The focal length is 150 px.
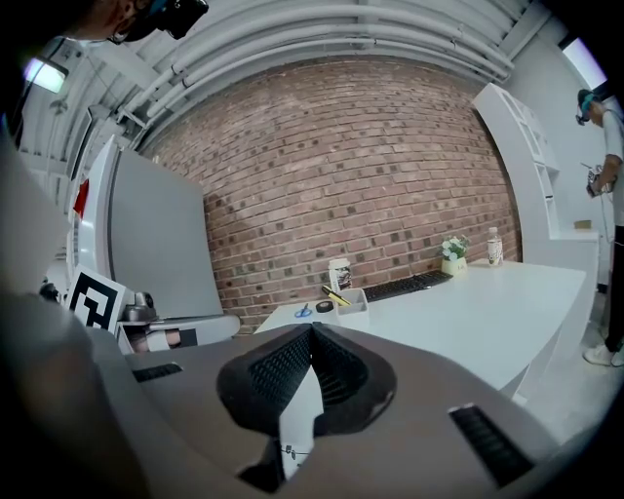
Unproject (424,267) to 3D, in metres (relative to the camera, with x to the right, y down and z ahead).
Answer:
(0.565, 0.086, 0.640)

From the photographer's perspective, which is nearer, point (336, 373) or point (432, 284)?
point (336, 373)

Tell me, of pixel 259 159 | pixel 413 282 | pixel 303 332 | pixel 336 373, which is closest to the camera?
pixel 336 373

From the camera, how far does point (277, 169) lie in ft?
2.295

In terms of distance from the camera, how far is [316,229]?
27.23 inches

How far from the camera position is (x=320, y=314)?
542mm

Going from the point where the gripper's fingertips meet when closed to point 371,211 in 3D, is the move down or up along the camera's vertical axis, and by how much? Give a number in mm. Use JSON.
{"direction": "up", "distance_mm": 237}

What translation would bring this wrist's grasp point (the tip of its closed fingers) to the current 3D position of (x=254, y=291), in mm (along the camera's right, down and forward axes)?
(-301, 167, 631)

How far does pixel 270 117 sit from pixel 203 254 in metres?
0.878

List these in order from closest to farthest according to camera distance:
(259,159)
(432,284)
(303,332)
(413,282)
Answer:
1. (303,332)
2. (432,284)
3. (413,282)
4. (259,159)

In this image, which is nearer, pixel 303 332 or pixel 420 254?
pixel 303 332

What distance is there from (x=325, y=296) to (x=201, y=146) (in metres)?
1.261

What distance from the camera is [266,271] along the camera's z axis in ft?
2.380

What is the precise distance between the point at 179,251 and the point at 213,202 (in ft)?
1.246

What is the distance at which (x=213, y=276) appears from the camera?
682mm

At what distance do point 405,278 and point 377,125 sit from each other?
83.8cm

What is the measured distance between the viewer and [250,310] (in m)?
0.745

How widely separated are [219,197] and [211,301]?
573 mm

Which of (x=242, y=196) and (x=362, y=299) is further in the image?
(x=242, y=196)

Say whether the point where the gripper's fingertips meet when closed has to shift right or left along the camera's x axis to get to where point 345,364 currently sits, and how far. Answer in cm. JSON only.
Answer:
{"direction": "right", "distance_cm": 2.4}

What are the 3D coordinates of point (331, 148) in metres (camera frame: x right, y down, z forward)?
(0.098, -0.525, 0.667)

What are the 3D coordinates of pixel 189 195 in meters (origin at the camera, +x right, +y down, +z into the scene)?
(-0.614, -0.275, 0.583)

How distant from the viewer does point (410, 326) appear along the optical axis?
0.325m

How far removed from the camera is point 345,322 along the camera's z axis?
0.376m

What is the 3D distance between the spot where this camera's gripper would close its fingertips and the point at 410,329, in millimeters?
362

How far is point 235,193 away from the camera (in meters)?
0.728

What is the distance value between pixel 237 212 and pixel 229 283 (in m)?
0.391
